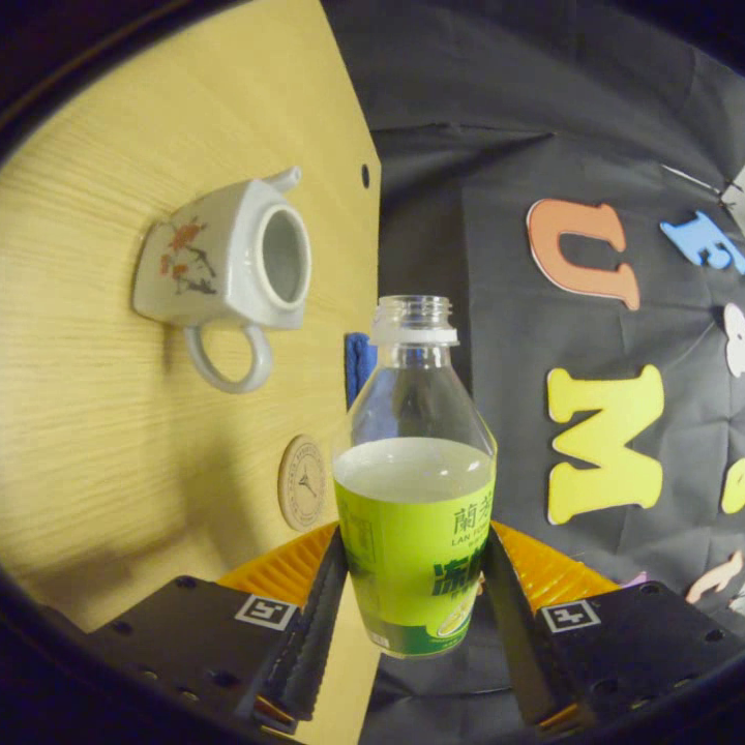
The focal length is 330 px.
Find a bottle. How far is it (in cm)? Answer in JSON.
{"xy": [416, 451], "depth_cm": 9.9}
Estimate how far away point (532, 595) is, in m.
0.075
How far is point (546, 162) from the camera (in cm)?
77.4
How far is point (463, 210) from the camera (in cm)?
73.7
